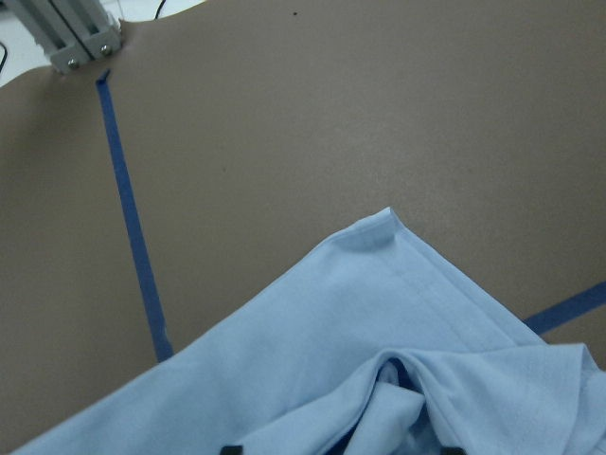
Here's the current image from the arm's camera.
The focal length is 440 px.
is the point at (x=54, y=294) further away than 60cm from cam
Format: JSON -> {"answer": false}
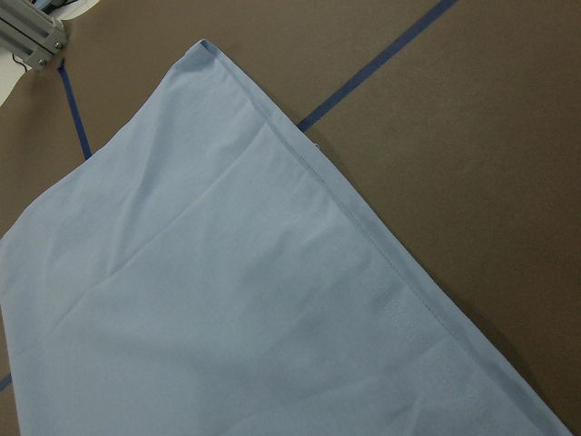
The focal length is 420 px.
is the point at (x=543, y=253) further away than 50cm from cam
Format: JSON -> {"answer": false}
